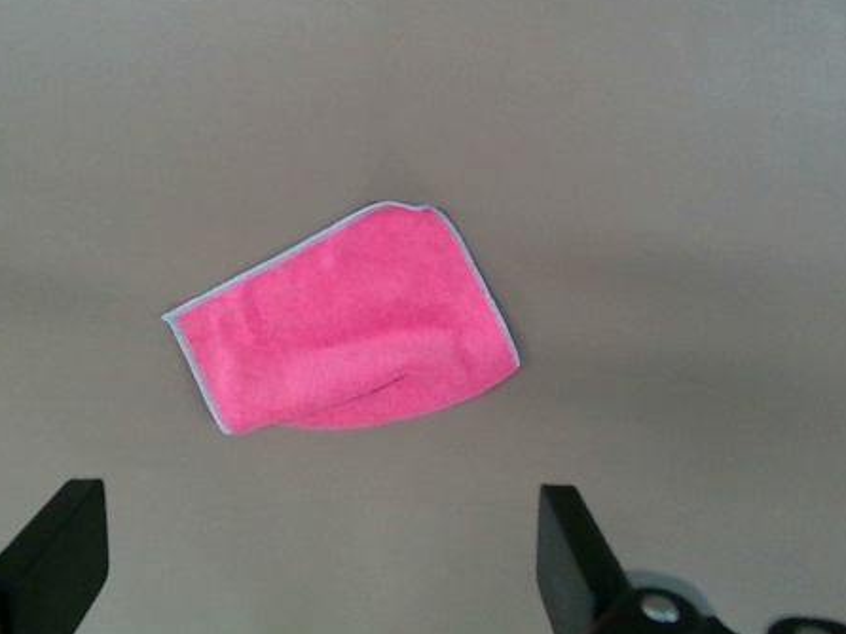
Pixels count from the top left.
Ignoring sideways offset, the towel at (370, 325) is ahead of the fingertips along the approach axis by 40.7 cm.
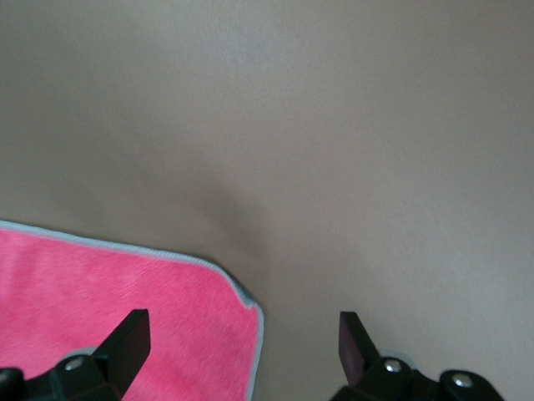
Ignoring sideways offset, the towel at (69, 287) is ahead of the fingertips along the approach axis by 6.2 cm.
